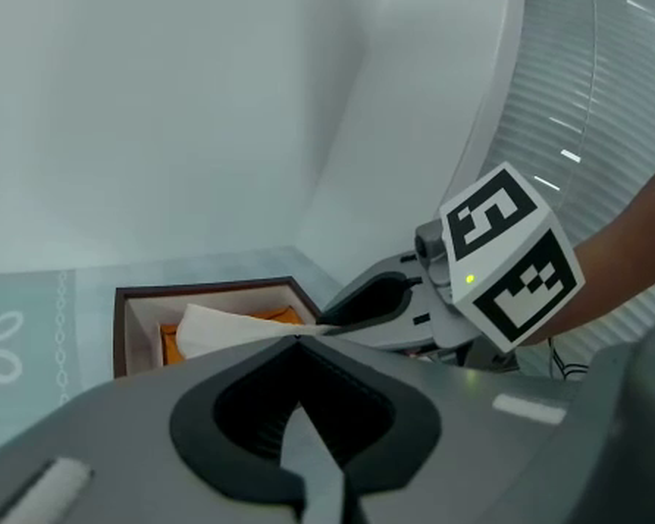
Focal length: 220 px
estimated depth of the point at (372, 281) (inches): 8
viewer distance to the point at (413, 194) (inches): 16
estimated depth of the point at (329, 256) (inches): 21
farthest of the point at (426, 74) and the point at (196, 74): point at (426, 74)
